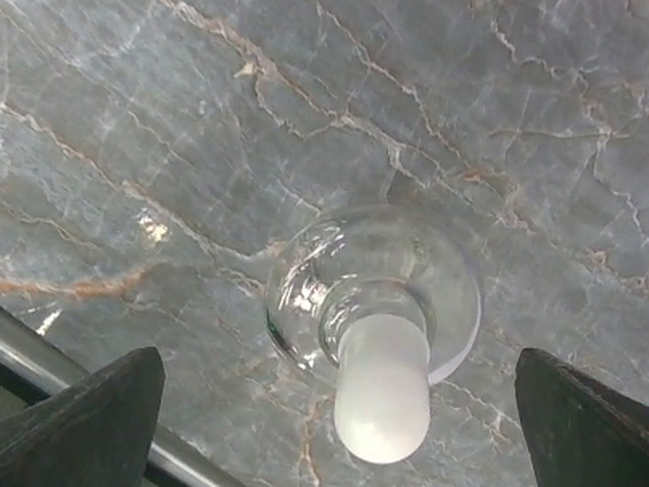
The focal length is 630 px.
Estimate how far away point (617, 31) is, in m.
0.23
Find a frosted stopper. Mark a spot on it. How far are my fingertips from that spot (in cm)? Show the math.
Where the fingertips would meet: pixel (336, 362), depth ≈ 14.9 cm
Frosted stopper: pixel (382, 408), depth ≈ 16.9 cm
Ahead = object depth − fingertip depth = 16.9 − 14.9 = 2.0 cm
Right of the fingertips ≈ 1.2 cm
Down from the fingertips ≈ 1.5 cm
Distance = √(ahead² + right² + down²) = √(2.0² + 1.2² + 1.5²) = 2.8 cm
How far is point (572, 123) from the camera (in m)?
0.24
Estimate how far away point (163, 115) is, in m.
0.23
